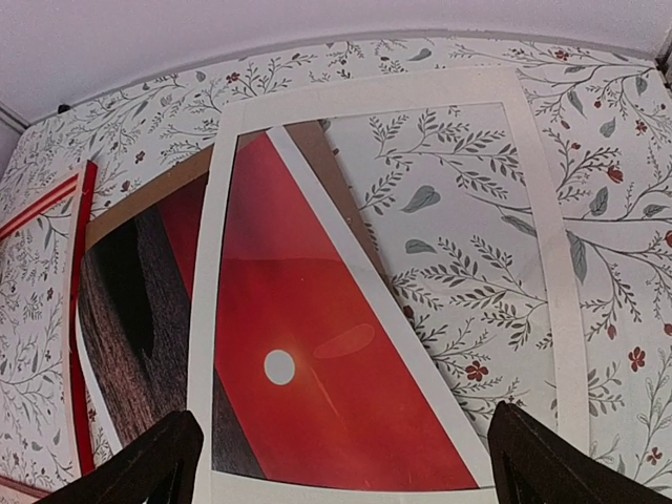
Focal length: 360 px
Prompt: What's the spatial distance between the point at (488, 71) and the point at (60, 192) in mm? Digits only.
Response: 560

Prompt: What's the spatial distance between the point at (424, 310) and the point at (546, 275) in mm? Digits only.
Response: 94

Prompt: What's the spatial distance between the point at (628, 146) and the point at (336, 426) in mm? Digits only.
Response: 337

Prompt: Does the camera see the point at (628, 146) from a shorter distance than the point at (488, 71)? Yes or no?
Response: Yes.

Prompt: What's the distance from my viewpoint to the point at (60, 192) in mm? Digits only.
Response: 402

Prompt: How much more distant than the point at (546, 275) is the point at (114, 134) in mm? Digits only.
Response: 183

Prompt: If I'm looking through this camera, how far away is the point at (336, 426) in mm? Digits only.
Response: 226

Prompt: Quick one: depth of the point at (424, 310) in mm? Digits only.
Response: 242

